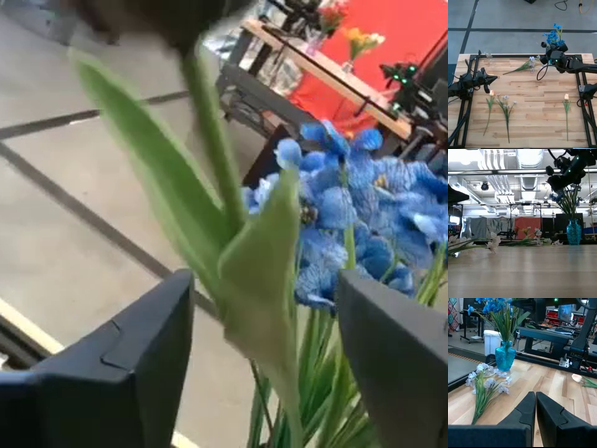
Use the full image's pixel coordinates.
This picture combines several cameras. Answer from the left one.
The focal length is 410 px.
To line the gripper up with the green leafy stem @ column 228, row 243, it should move 0.5 in left and 0.5 in up.
